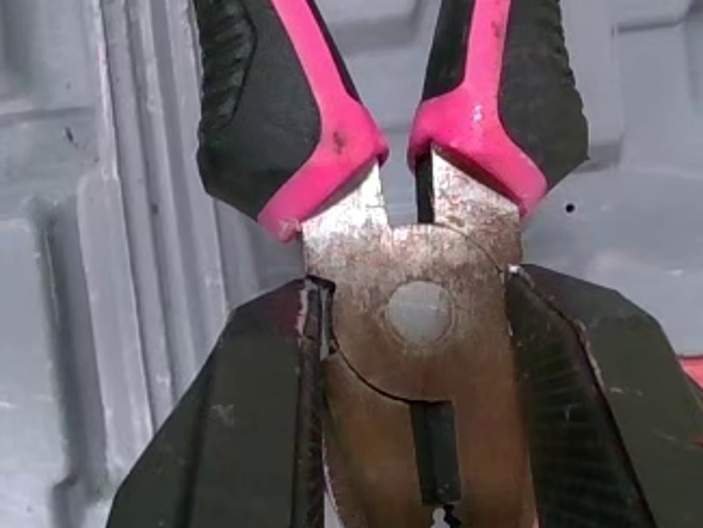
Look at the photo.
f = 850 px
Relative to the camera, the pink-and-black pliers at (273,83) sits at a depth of 95 mm.
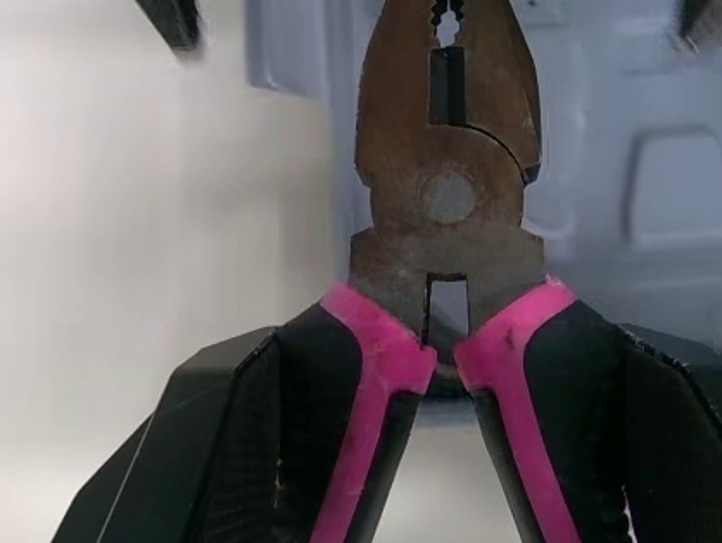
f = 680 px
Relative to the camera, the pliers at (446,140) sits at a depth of 95 mm.
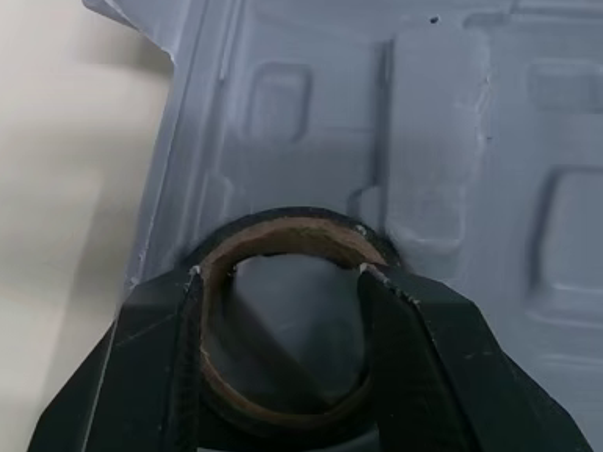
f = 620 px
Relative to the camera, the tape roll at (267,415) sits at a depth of 96 mm.
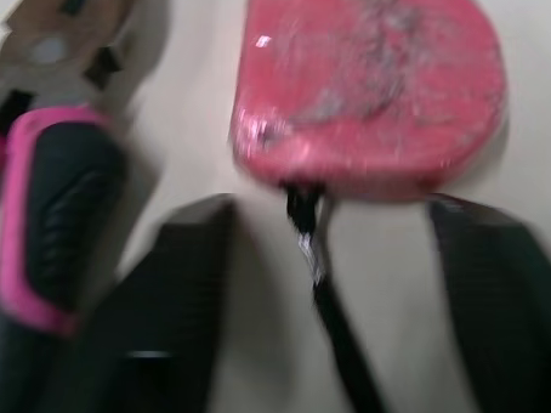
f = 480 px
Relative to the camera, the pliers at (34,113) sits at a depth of 92 mm.
